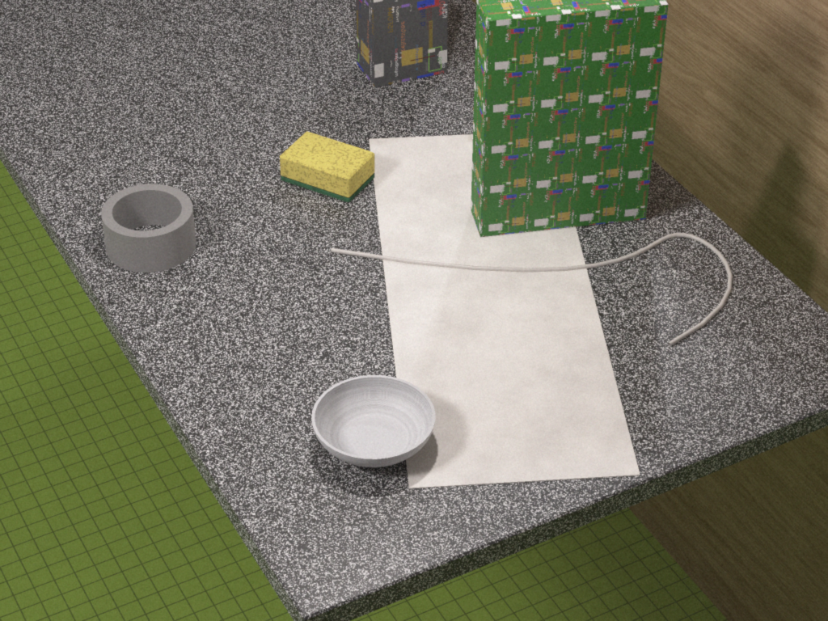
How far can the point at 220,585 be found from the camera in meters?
2.700

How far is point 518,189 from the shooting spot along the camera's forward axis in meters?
1.945

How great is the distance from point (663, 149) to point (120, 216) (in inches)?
31.76

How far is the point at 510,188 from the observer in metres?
1.942

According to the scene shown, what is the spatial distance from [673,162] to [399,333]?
2.283 feet

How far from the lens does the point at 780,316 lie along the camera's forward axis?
1872mm

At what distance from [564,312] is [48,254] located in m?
1.698

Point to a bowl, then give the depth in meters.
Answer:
(373, 420), 1.737 meters

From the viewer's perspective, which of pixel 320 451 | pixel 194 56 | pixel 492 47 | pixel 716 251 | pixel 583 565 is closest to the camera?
pixel 320 451

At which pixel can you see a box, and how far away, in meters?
(563, 111), 1.891 meters

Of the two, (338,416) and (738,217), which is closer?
(338,416)

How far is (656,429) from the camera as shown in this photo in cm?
173.6

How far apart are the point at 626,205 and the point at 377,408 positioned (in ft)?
1.388

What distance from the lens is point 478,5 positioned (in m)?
1.840

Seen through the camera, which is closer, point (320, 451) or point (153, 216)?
point (320, 451)

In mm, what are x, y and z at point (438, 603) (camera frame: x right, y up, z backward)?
(37, -443, -2672)

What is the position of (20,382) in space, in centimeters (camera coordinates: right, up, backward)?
(-68.0, -12.4, -306.0)

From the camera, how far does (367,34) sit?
2195mm

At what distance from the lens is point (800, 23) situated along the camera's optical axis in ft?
6.742
